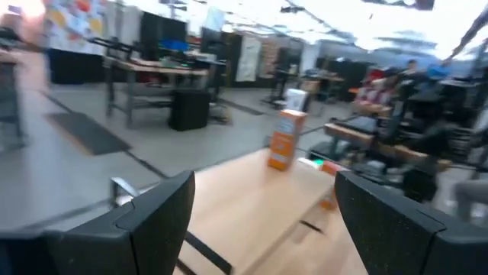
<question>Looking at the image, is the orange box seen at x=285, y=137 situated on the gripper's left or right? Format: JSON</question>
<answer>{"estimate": "right"}</answer>
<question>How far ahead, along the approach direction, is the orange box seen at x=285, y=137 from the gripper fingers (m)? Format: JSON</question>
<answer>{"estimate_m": 0.381}</answer>
